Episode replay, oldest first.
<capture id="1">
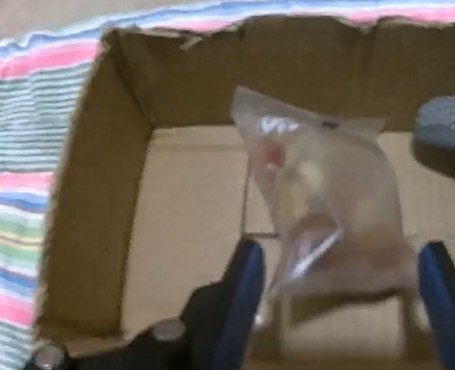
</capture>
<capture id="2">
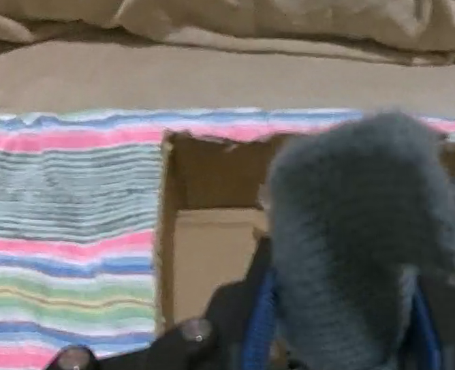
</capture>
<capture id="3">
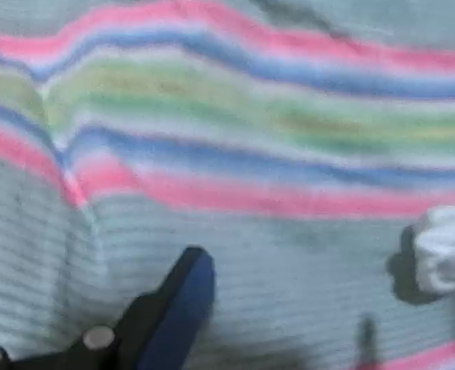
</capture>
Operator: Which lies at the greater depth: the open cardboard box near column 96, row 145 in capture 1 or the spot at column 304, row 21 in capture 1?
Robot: The open cardboard box near column 96, row 145 in capture 1.
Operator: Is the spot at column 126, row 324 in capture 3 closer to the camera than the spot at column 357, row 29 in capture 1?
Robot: Yes.
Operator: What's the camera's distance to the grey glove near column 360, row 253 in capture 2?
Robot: ~98 millimeters.
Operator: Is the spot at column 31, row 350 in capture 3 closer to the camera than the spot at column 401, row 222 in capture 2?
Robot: No.
